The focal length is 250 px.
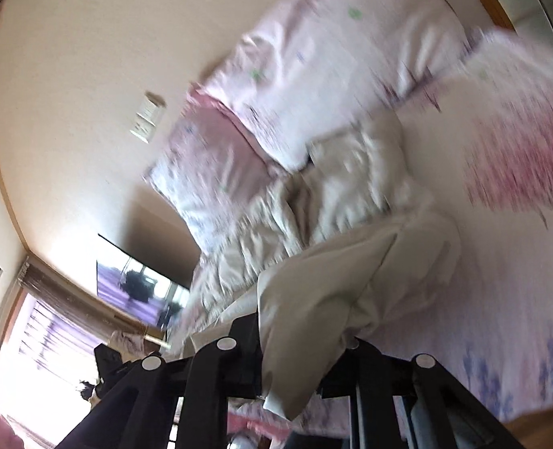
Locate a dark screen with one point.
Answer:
[140,286]

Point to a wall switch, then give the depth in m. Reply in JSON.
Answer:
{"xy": [150, 116], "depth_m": 0.668}

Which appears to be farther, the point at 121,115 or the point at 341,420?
the point at 121,115

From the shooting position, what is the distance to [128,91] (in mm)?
601

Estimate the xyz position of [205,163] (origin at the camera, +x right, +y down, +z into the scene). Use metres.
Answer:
(-0.196, -0.170, 0.651)

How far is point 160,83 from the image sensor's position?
1.903ft

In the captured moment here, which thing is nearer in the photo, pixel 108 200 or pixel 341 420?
pixel 341 420

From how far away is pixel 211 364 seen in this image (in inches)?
2.61

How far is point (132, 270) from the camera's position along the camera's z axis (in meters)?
1.159

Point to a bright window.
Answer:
(27, 354)

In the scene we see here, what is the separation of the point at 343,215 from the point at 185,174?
56.5cm

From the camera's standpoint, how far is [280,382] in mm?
67

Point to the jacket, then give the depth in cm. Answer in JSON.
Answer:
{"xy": [329, 222], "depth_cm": 29.0}

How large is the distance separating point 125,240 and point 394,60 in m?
1.443

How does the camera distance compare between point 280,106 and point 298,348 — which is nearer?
point 298,348

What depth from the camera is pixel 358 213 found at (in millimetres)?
258

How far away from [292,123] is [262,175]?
19.6cm

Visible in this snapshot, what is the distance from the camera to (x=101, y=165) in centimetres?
84.4

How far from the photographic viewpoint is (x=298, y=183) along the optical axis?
37.6 cm

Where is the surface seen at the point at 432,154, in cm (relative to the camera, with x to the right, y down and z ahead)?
(20.1, -9.4, 26.6)

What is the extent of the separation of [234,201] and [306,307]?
23.87 inches
